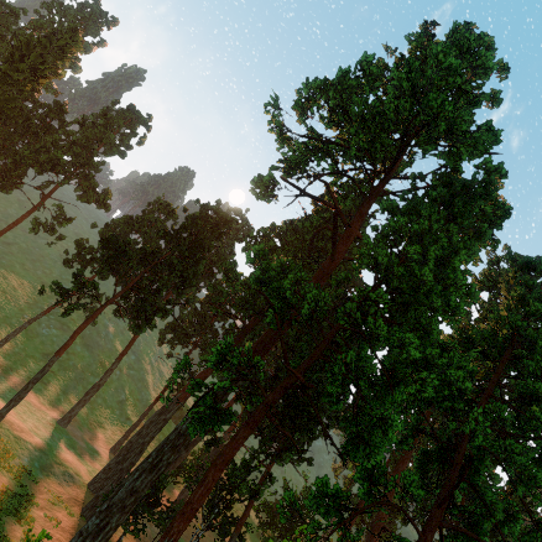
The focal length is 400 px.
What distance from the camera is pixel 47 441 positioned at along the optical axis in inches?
1486

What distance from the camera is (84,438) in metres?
47.4

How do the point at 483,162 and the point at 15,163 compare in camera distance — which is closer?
the point at 483,162

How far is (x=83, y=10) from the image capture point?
62748 millimetres

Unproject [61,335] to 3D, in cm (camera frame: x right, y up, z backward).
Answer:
(-2849, -837, -6075)

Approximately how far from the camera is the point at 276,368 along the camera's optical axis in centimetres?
3510

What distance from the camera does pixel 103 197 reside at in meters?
49.5

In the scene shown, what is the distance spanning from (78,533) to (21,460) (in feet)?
45.6

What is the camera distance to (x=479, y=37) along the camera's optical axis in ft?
92.4

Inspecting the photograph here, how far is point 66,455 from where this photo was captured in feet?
124

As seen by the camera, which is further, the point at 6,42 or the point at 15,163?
the point at 6,42

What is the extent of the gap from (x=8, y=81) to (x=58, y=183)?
14.5 meters

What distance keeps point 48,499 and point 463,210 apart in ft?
111

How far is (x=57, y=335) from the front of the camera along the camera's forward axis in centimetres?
6016

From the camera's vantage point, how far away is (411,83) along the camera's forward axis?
21.6 metres

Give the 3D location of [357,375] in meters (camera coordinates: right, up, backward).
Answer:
(4.12, -4.72, -18.74)

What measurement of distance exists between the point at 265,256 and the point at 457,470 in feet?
43.3

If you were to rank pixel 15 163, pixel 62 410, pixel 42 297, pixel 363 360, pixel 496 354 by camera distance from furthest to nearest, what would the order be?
pixel 42 297 > pixel 62 410 > pixel 15 163 > pixel 496 354 > pixel 363 360

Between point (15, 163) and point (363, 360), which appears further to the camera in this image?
point (15, 163)

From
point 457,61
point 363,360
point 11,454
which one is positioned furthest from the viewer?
point 11,454

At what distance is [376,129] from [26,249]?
6948cm

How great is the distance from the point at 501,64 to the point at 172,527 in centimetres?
4531

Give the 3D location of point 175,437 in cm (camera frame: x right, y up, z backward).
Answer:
(-494, -878, -2362)
